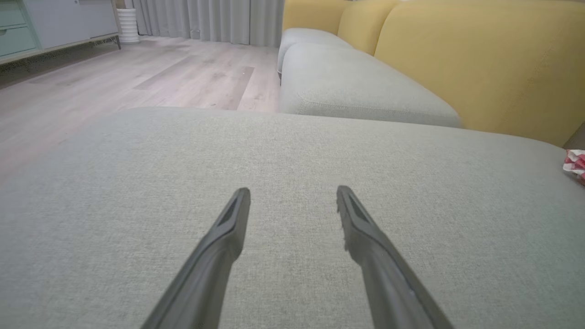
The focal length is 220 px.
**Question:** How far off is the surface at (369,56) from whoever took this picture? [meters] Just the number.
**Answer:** 1.270

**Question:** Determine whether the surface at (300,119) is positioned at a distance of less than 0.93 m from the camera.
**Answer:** Yes.

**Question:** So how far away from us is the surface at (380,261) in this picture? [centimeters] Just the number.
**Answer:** 6.9

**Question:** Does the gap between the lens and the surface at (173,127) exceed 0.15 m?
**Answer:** Yes.

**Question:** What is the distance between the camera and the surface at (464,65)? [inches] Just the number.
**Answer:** 29.7

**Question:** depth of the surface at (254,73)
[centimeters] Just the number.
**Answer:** 210.1

